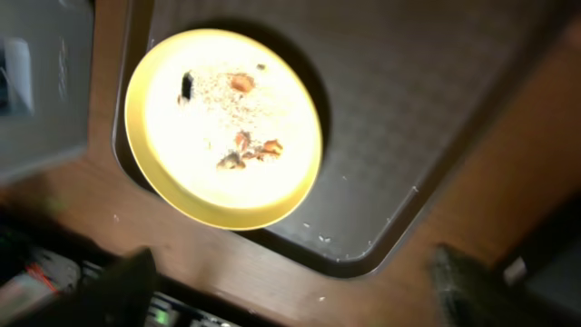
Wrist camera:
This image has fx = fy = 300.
Of the spot at column 61, row 149 and the spot at column 251, row 82, which has the smaller depth?
Answer:
The spot at column 251, row 82
What's the depth to the spot at column 228, row 55?
Answer:
24.5 centimetres
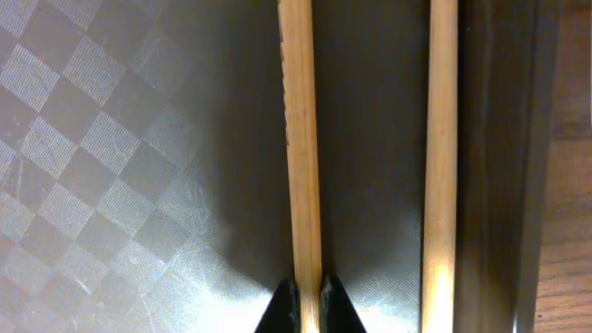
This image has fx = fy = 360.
Of the spot at column 566, row 245 and the spot at column 11, row 324, which has the smaller depth?
Answer:
The spot at column 566, row 245
What's the depth to the spot at column 285, row 266?
Answer:
9.8 centimetres
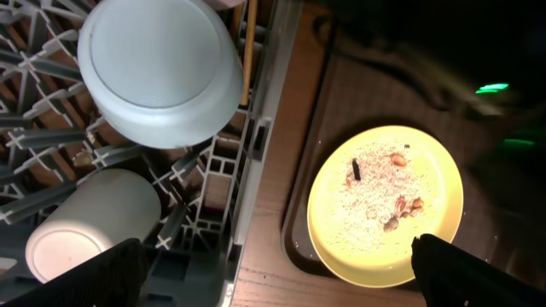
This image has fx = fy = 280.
Of the spot at column 229, row 272 and the spot at column 65, row 159, which has the smaller depth?
Answer:
The spot at column 229, row 272
What's the depth to the spot at column 78, row 244?
Answer:
18.3 centimetres
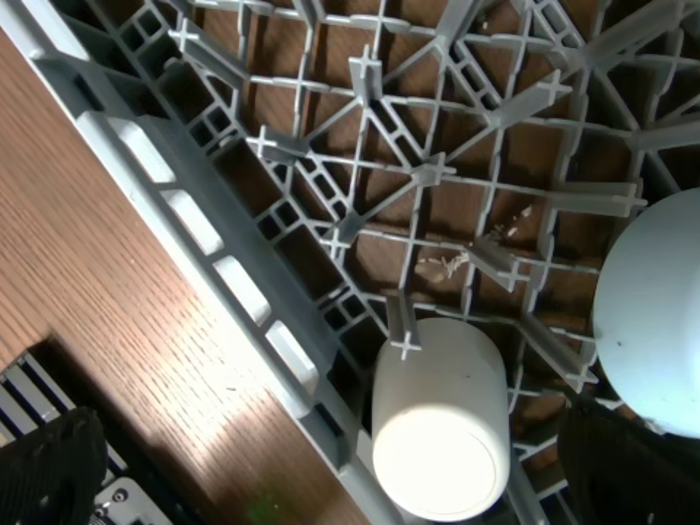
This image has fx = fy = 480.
What's the depth to the spot at column 568, row 270?
Answer:
27.5 centimetres
